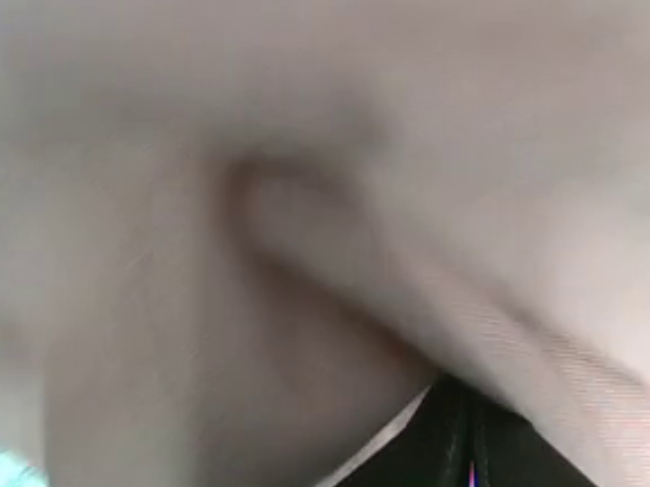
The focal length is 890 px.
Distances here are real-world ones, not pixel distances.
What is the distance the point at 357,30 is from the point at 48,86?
0.037m

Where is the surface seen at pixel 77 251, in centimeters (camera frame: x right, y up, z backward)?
(-3.3, -0.1, -12.9)

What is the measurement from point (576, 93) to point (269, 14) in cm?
3.7

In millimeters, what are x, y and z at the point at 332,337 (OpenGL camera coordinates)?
(1, -13, -129)

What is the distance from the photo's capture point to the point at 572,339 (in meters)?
0.134

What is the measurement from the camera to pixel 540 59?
0.103m

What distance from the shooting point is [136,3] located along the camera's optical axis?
101mm

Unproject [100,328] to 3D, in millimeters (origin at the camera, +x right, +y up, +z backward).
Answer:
(-33, -13, -139)

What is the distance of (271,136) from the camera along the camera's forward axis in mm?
112

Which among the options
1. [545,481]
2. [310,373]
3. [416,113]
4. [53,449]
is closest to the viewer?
[545,481]

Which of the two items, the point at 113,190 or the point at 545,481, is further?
the point at 113,190

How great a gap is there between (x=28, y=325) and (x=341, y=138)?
0.194 ft

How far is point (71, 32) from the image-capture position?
4.13 inches

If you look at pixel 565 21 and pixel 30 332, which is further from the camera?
pixel 30 332

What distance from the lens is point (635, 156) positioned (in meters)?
0.111

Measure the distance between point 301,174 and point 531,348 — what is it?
0.145 ft

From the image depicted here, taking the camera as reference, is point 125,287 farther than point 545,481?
Yes

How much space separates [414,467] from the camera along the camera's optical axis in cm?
9.4

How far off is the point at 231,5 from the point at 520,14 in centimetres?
3.2

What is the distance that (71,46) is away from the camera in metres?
0.106

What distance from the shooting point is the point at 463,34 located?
0.331 feet

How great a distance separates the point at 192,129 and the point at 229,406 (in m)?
0.046

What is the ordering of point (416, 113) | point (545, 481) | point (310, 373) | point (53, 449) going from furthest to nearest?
point (53, 449)
point (310, 373)
point (416, 113)
point (545, 481)
